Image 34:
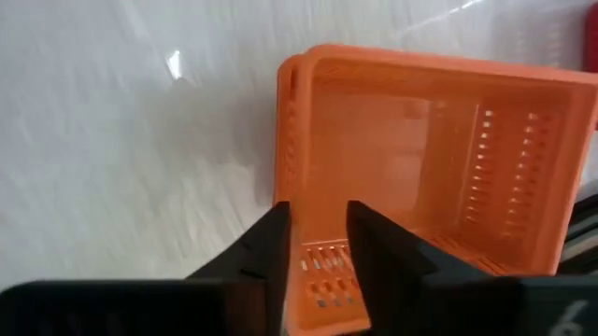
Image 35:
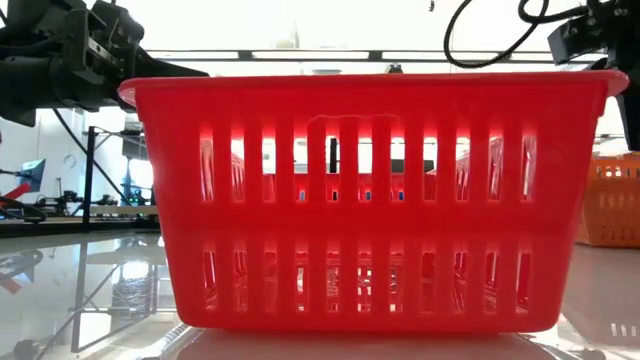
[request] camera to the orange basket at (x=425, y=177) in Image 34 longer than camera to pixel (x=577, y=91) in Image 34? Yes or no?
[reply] yes
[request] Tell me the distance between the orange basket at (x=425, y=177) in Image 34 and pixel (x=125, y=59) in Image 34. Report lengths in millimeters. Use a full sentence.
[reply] Measured point to point, the orange basket at (x=425, y=177) in Image 34 and pixel (x=125, y=59) in Image 34 are 199 mm apart.
